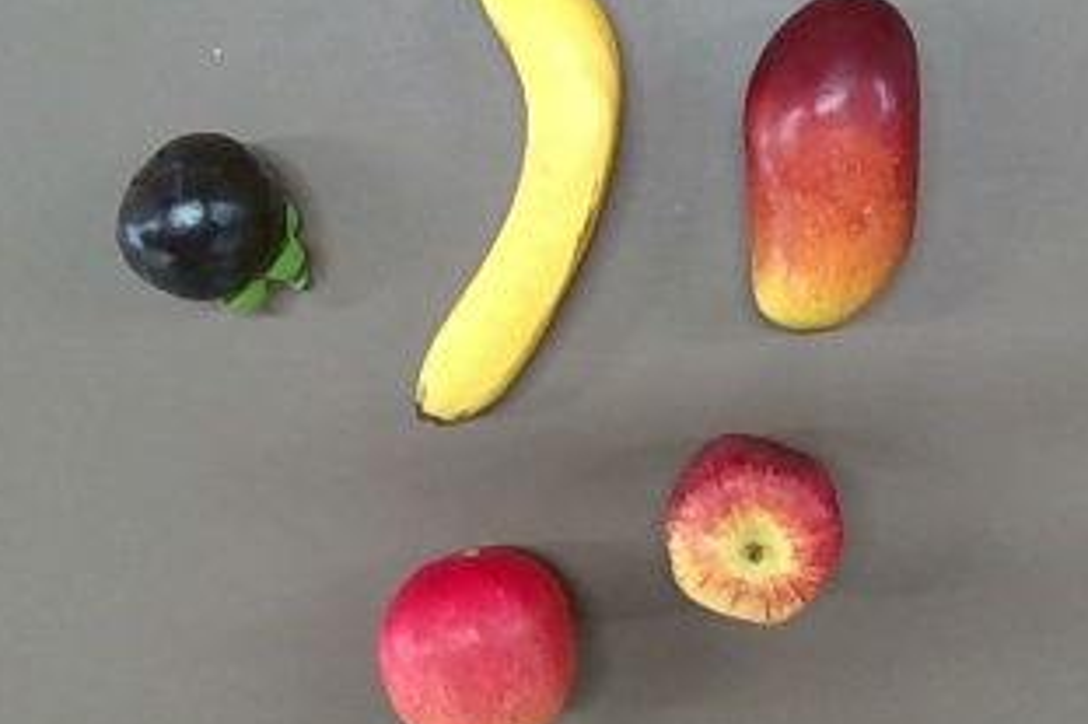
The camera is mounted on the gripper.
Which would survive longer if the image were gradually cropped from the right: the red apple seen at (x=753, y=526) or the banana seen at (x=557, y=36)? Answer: The banana
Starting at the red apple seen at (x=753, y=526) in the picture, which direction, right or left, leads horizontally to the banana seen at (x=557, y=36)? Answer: Left
